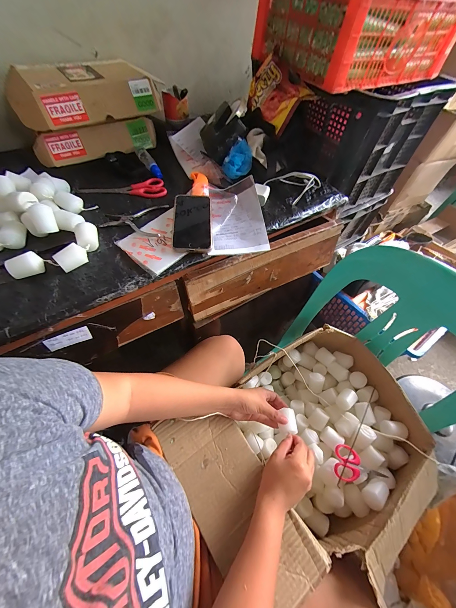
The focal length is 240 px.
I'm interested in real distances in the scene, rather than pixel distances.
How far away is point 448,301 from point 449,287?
31mm

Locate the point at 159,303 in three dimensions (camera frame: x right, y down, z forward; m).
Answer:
(-0.138, -0.001, 0.484)

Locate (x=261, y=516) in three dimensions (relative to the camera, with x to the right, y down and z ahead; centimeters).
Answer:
(5.0, 32.1, 36.1)

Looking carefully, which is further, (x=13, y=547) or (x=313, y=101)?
(x=313, y=101)

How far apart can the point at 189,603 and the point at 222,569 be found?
0.192 feet

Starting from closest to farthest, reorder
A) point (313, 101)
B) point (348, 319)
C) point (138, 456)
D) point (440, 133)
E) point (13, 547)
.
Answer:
point (13, 547) → point (138, 456) → point (313, 101) → point (348, 319) → point (440, 133)

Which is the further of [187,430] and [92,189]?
[92,189]

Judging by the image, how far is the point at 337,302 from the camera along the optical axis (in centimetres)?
82.0

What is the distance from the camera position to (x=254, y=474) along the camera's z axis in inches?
16.92

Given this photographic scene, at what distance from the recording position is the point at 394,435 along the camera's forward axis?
0.509m

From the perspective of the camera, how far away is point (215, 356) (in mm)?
570

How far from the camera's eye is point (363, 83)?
22.93 inches

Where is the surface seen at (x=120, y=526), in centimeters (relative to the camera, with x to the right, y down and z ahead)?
(-10.8, 22.3, 23.9)

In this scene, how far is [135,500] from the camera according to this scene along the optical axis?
0.889ft

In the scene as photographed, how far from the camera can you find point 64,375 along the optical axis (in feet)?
0.881

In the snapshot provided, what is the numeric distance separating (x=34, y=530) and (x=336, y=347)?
65.9 cm

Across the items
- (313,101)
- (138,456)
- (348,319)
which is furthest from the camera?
(348,319)

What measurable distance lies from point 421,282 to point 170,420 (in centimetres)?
58.8

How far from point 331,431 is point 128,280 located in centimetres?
53.4

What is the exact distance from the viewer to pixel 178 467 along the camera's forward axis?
436 mm

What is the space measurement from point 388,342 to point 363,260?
226 mm

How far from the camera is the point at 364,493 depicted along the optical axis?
1.561ft
